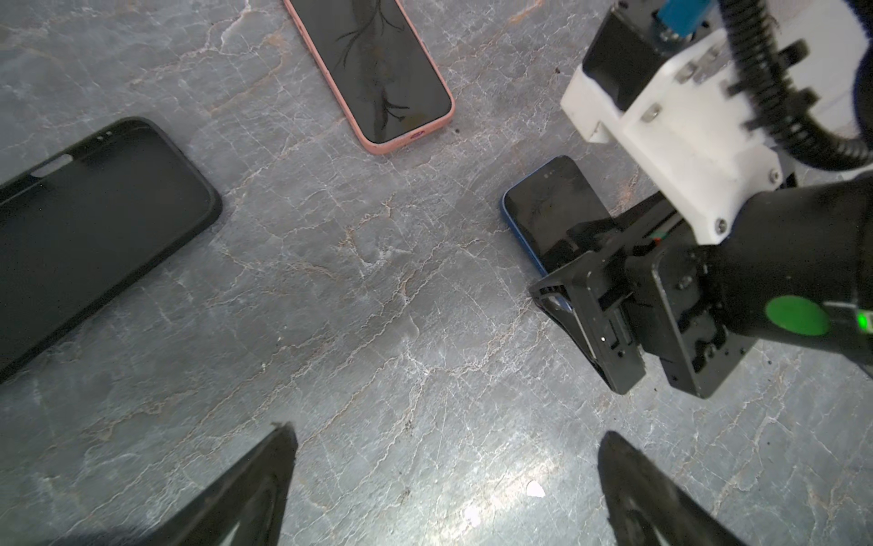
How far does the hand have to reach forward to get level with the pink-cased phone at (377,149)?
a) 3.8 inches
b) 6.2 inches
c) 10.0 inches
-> b
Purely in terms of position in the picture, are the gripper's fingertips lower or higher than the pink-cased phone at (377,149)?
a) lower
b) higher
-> a
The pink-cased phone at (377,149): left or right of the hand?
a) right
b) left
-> b
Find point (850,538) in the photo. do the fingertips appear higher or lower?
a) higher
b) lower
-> a
